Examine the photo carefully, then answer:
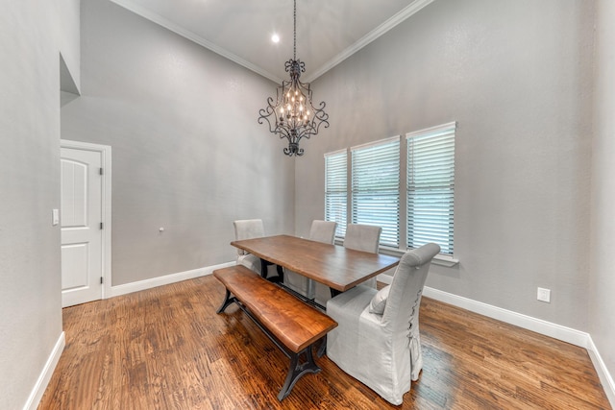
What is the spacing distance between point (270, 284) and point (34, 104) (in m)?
2.23

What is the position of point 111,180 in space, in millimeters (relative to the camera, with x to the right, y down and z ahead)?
(-2620, -335, 2869)

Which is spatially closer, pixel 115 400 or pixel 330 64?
pixel 115 400

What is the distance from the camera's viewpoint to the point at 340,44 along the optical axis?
370cm

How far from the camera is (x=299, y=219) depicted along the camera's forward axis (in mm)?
4957

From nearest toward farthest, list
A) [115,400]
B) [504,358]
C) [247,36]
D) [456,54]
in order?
[115,400]
[504,358]
[456,54]
[247,36]

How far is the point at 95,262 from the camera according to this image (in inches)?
110

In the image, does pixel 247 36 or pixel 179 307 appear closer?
pixel 179 307

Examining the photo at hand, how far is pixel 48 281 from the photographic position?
164 cm

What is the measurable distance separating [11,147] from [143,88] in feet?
8.15

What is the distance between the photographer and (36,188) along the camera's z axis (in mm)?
1459

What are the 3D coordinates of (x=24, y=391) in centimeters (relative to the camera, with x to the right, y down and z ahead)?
(-166, 109, 125)

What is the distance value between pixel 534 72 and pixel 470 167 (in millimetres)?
1023

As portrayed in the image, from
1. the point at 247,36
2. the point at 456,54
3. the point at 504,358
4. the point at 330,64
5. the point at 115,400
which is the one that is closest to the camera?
the point at 115,400

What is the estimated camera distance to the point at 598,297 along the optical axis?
67.0 inches

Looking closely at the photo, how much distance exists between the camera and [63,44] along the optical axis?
204 cm

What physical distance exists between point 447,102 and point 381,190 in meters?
1.41

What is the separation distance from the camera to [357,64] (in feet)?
12.3

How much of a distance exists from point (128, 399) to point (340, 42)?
16.3 ft

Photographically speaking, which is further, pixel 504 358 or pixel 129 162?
pixel 129 162

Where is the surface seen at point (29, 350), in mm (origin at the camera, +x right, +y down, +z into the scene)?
(-1717, 901, 1321)

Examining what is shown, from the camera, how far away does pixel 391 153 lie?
10.8ft

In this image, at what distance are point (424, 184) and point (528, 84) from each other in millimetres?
1369
